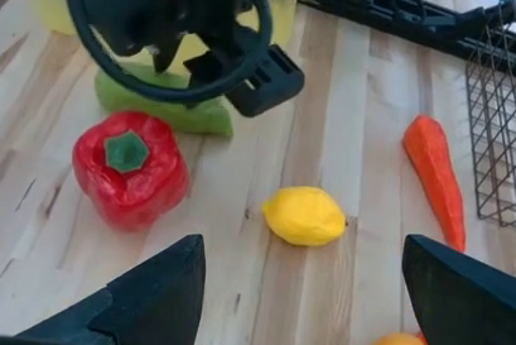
(1) Does a tool sliding straight from the red pepper located at (130, 169) to the lemon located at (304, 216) move toward the image's left edge?
Solution: No
(2) To approach the red pepper located at (130, 169) from its side facing away from the gripper, should you come in from the left or right, in the camera's view?
Solution: Left
